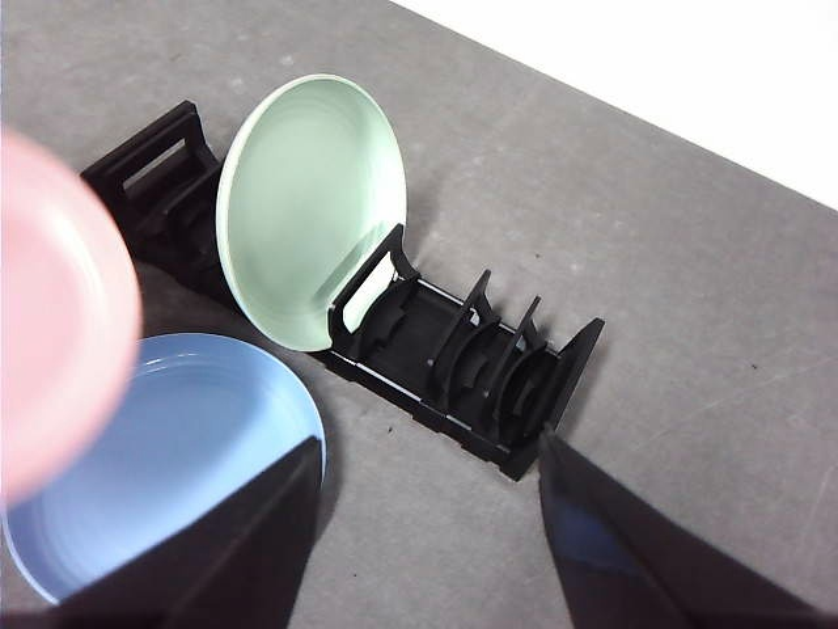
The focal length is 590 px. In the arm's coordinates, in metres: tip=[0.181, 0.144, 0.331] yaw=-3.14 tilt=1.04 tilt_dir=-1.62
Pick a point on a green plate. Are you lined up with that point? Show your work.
Green plate: pixel (309, 205)
Where the gripper would land if lowered vertically: below the picture
Gap right in the picture ≈ -0.076 m
Gap up in the picture ≈ 0.290 m
Picture right, in the arm's axes = (cos(yaw), sin(yaw)) = (cos(-3.14), sin(-3.14)) = (-1.000, -0.002)
Picture up, in the arm's axes = (-sin(yaw), cos(yaw)) = (0.002, -1.000)
Move = gap right × picture right + gap up × picture up = -0.076 × (-1.000, -0.002) + 0.290 × (0.002, -1.000) = (0.077, -0.290) m
New position = tip + move = (0.181, 0.144) + (0.077, -0.290) = (0.258, -0.146) m
Distance to move = √(0.077² + (-0.290)²) = 0.300 m
Lined up (within 0.02 m)? 0.300 ≥ 0.02, so no
